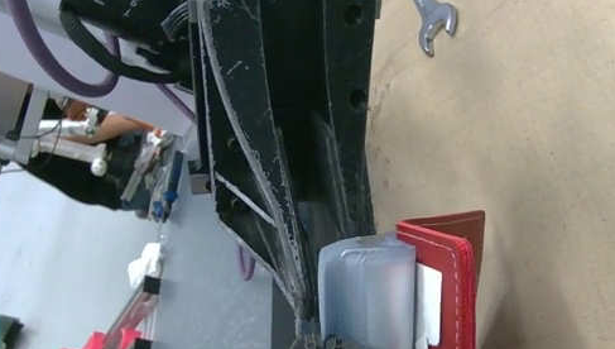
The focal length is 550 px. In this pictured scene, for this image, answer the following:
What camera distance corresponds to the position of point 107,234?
118.65 inches

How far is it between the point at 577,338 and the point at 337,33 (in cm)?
15.8

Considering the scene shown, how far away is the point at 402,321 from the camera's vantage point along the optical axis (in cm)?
14.2

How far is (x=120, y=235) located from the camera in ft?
9.873

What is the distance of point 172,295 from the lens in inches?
31.91

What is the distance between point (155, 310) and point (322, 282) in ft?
2.557

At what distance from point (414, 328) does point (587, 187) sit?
0.458ft

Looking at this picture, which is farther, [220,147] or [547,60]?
[547,60]

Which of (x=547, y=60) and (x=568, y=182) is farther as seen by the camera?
(x=547, y=60)

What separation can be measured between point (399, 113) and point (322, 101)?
199mm

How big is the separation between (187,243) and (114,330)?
0.312m

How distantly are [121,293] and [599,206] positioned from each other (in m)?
2.951

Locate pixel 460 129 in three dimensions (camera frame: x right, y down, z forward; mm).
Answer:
(94, -27, 337)

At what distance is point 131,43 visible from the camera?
286 mm

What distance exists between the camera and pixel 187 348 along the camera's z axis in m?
0.663

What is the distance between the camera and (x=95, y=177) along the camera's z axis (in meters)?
2.005

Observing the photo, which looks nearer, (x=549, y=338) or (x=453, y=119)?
(x=549, y=338)

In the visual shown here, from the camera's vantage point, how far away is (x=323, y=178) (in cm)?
22.1

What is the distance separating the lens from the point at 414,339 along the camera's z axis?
0.475 feet

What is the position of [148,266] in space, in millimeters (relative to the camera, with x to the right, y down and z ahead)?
(-264, 154, 916)

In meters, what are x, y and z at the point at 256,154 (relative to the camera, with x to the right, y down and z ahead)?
(-0.019, -0.007, 0.208)

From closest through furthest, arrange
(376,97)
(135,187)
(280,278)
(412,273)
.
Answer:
(412,273)
(280,278)
(376,97)
(135,187)

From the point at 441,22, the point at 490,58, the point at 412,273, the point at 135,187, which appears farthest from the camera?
the point at 135,187
